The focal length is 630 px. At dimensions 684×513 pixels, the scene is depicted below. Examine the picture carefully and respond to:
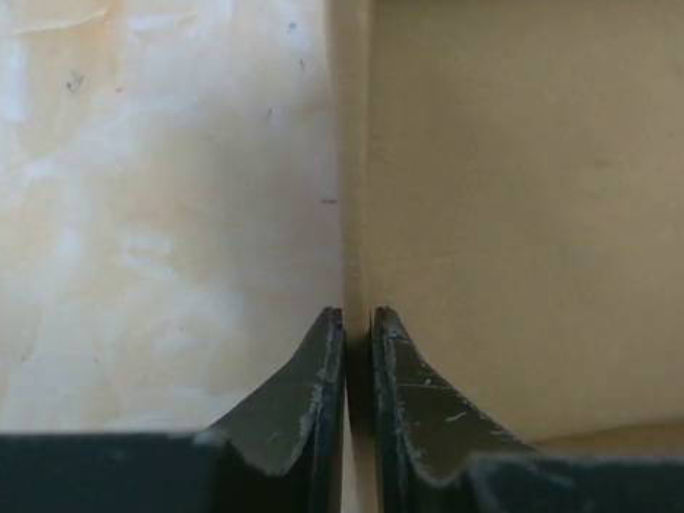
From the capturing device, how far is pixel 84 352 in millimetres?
175

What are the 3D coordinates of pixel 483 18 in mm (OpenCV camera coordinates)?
(33, -55, 144)

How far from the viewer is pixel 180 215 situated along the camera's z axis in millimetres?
182

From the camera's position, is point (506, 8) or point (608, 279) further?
point (608, 279)

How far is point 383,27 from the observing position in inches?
5.76

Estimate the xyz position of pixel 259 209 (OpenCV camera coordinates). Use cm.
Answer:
(-2.4, -1.4, 18.4)

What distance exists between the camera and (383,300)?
0.16 metres

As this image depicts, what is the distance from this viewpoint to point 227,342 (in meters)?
0.18

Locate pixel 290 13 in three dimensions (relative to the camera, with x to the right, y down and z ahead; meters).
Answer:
(-0.016, -0.074, 0.193)

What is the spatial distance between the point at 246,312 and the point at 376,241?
0.156ft

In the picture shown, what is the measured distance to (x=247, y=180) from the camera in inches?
7.29

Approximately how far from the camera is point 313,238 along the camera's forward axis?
185mm

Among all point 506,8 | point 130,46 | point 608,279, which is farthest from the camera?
point 130,46

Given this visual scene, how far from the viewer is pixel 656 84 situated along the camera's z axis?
0.15 meters

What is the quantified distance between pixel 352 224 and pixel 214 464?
0.11 meters

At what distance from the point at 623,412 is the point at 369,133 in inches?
4.25

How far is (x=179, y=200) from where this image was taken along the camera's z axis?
183 millimetres

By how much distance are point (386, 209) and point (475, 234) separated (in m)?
0.02

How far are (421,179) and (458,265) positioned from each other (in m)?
0.02

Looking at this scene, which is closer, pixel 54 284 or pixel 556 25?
pixel 556 25

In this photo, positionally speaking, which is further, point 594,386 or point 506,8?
point 594,386

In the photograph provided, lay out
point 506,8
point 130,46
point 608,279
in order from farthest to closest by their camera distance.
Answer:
point 130,46 > point 608,279 > point 506,8

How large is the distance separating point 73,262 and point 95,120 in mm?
41
